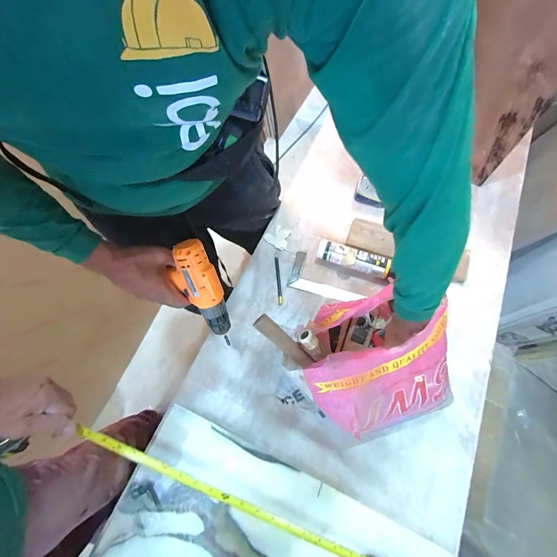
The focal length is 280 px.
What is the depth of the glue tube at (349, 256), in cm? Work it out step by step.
Edge pixels: (318, 248), (389, 269)
True size parallel to the image plane ~ 19.2 cm
Apparent size = sqrt((389 - 318)**2 + (269 - 248)**2) = 74 px
Depth = focal length * true size / apparent size = 280 * 19.2 / 74 = 72.6 cm
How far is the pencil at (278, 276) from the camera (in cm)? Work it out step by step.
Edge pixels: (276, 253), (280, 305)
True size parallel to the image plane ~ 13.5 cm
Apparent size = sqrt((280 - 276)**2 + (305 - 253)**2) = 52 px
Depth = focal length * true size / apparent size = 280 * 13.5 / 52 = 72.7 cm
